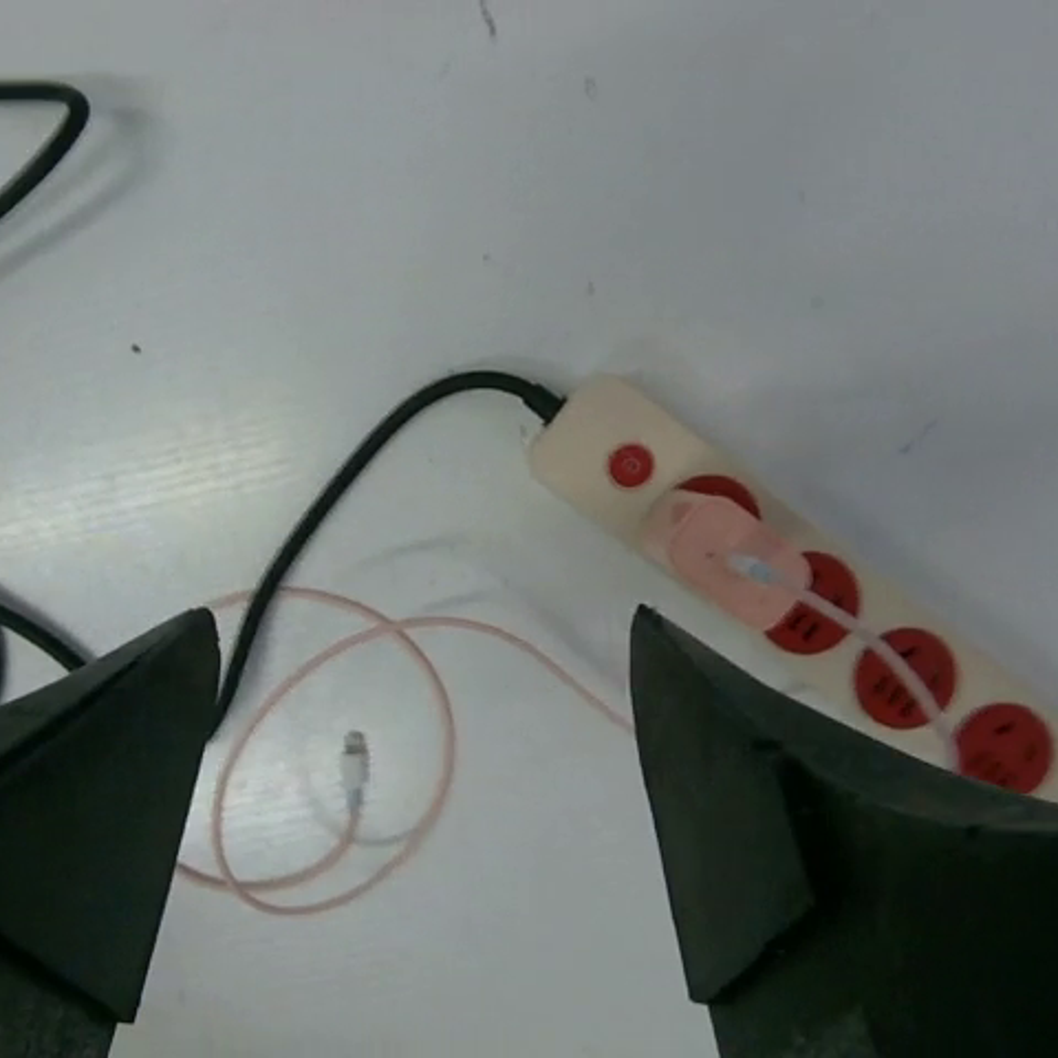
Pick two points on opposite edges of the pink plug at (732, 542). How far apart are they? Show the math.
Real span ≈ 2.7 cm
Edges: (699, 590), (752, 516)
Apparent span = √((752 − 699)² + (590 − 516)²) = 91 px
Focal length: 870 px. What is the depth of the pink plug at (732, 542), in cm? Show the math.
Depth = focal length × real span ÷ apparent span = 870 × 2.7 ÷ 91 = 25.8 cm
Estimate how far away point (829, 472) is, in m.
0.332
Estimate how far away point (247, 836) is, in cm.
35.1
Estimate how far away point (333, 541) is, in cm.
34.0
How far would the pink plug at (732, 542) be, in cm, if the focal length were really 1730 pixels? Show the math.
Depth = focal length × real span ÷ apparent span = 1730 × 2.7 ÷ 91 = 51.3 cm
